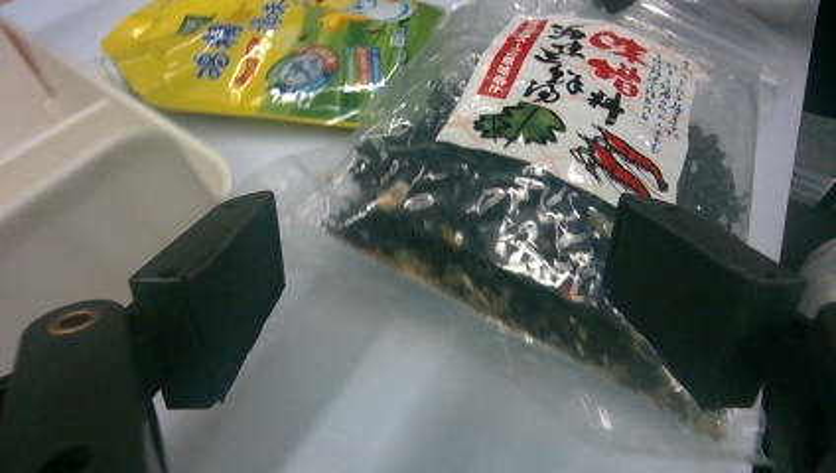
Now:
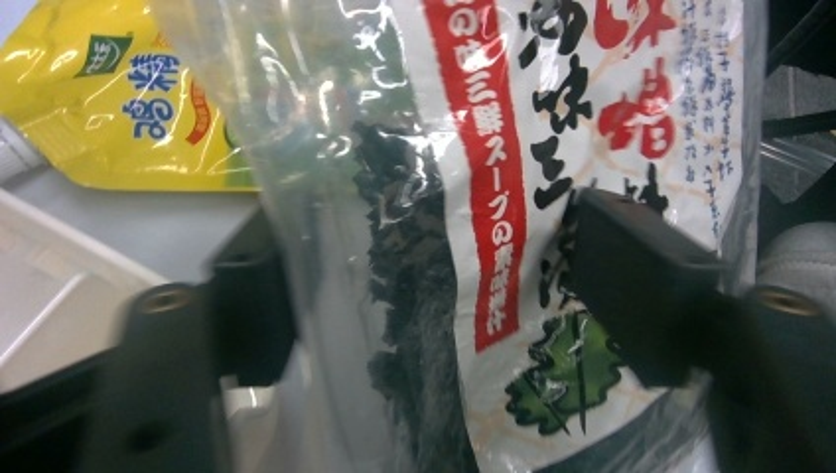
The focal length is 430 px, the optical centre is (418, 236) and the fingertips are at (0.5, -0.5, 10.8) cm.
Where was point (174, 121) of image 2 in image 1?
[229, 68]
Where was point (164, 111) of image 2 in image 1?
[223, 61]
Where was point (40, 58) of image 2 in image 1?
[146, 28]
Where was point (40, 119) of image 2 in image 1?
[134, 60]
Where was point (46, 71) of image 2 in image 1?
[148, 35]
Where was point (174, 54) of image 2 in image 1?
[241, 24]
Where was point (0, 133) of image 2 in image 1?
[105, 64]
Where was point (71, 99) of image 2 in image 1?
[159, 49]
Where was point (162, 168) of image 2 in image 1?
[211, 98]
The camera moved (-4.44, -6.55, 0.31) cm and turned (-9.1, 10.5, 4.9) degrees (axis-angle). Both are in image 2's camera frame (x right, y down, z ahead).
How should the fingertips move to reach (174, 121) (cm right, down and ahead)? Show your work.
In image 1: (229, 68)
Lens distortion: small
Corrected for the turn = (229, 68) rotated by (9.1, -10.5, -4.9) degrees = (83, -18)
Shift in y = -18 − 121 = -139 px
Pixels from centre = -18 − 236 = -254 px
Depth = (focal length × move down − pixels from centre × move ahead) / shift = (430 × (-6.55) − (-254) × 0.31) / (-139) = (-2816.5 − (-78.74)) / (-139) = -2737.76 / (-139) = 19.7 cm
Right of the camera ≈ -11.3 cm
Down from the camera ≈ -5.4 cm
Offset = (right, down, depth) − fingertips = (-11.3, -5.4, 19.7) − (0.5, -0.5, 10.8) = (-11.8, -4.9, 8.9) cm
Would the fingertips close on that exact spot? no
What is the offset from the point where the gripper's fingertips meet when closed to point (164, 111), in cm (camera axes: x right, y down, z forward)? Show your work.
In image 1: (223, 61)
Lens distortion: small
Corrected for the turn = (223, 61) rotated by (9.1, -10.5, -4.9) degrees = (73, -27)
Shift in y = -27 − 111 = -138 px
Pixels from centre = -27 − 236 = -263 px
Depth = (focal length × move down − pixels from centre × move ahead) / shift = (430 × (-6.55) − (-263) × 0.31) / (-138) = (-2816.5 − (-81.53)) / (-138) = -2734.97 / (-138) = 19.8 cm
Right of the camera ≈ -11.8 cm
Down from the camera ≈ -5.9 cm
Offset = (right, down, depth) − fingertips = (-11.8, -5.9, 19.8) − (0.5, -0.5, 10.8) = (-12.3, -5.4, 9.0) cm
Would the fingertips close on that exact spot? no
